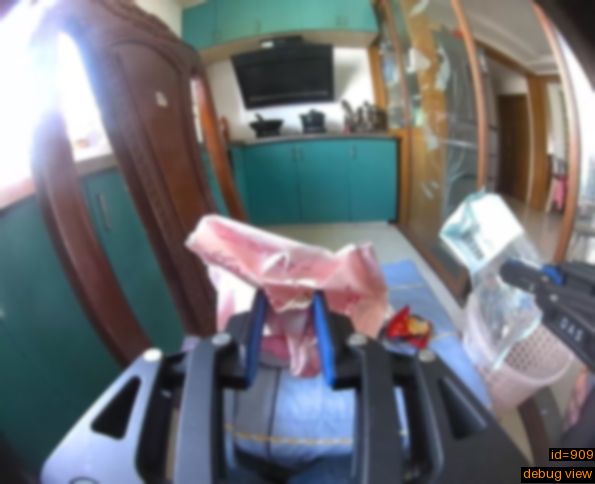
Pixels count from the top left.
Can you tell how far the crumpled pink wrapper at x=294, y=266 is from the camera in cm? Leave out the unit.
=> 12.7
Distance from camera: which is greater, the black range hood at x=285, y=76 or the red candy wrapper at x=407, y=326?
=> black range hood
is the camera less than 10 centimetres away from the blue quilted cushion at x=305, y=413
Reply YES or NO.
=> NO
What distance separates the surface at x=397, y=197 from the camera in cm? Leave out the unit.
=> 180.9
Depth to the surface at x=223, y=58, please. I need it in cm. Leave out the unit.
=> 175.2
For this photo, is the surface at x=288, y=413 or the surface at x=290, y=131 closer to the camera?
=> surface at x=288, y=413
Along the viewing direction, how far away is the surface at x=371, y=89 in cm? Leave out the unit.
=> 186.1
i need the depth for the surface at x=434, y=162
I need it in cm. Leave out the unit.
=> 111.1
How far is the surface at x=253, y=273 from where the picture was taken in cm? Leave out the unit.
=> 12.6
